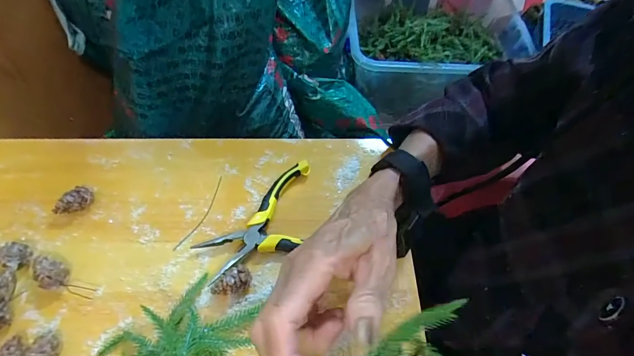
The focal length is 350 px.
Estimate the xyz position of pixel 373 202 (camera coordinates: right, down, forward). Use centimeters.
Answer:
(4.3, 1.9, 26.7)

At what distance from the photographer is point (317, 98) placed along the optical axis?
746mm

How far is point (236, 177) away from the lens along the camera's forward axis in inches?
15.42

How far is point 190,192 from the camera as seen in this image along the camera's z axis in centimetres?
38.0

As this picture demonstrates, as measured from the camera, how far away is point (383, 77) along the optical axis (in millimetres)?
901

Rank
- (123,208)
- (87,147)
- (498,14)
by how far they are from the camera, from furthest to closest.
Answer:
1. (498,14)
2. (87,147)
3. (123,208)

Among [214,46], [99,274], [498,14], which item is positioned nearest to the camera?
[99,274]

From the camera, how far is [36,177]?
37.9 cm

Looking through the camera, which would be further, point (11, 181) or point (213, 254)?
point (11, 181)

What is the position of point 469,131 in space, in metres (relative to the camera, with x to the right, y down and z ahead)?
(0.146, -0.044, 0.341)

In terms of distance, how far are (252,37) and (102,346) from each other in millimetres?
425

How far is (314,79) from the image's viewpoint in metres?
0.786

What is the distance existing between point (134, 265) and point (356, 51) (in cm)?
72.2

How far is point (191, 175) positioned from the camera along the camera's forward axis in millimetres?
391

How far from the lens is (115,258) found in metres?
0.337

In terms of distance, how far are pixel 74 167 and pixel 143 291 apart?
17.1 cm

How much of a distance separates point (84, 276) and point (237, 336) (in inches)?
6.21

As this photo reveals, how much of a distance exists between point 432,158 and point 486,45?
0.802 m

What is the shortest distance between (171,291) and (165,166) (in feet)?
0.464

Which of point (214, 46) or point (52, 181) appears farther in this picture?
point (214, 46)

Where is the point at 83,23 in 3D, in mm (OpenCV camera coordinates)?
(-436, -288, 663)

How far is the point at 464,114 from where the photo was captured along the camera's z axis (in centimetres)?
33.8

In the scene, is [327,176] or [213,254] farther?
[327,176]
